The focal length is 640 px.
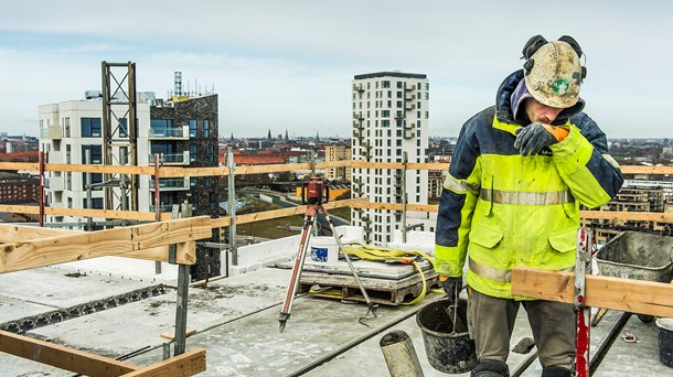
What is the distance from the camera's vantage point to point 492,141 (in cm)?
295

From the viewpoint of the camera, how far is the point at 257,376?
409cm

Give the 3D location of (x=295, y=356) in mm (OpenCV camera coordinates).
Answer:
(-286, 1162, 4453)

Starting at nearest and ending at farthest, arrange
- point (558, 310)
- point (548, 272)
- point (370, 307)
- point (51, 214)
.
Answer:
1. point (548, 272)
2. point (558, 310)
3. point (370, 307)
4. point (51, 214)

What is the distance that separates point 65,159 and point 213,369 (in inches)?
1560

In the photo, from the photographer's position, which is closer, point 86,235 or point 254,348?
point 86,235

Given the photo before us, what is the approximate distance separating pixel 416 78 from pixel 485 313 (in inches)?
3031

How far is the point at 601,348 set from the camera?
15.0 feet

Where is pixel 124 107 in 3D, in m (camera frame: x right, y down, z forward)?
(-13.95, -5.33, 42.34)

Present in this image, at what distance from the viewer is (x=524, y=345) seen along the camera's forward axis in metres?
4.52

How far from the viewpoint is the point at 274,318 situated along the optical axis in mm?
5383

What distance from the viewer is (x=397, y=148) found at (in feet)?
247

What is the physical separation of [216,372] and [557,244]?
239cm

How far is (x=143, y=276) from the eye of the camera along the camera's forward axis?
6.82 meters

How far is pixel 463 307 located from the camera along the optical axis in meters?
3.69

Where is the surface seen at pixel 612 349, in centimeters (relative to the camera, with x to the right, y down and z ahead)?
(195, 114, 454)

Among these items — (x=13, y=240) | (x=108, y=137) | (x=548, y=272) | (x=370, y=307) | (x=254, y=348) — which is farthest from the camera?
(x=108, y=137)

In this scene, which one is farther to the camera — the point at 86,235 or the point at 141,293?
the point at 141,293

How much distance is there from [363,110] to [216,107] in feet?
115

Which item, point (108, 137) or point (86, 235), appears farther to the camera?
point (108, 137)

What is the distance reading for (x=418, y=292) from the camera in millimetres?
5980

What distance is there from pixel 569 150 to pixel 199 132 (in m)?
42.2

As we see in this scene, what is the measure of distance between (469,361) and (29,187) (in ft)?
104
